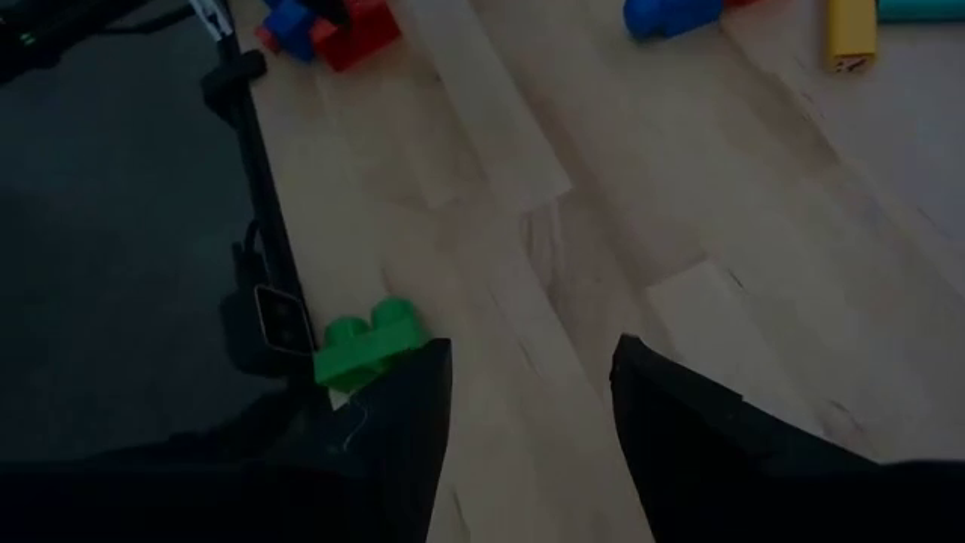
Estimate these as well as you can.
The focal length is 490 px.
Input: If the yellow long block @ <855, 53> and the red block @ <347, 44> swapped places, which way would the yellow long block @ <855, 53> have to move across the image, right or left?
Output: Left
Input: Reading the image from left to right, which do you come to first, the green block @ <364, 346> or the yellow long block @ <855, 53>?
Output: The green block
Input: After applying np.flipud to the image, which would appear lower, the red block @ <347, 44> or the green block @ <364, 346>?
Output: The red block
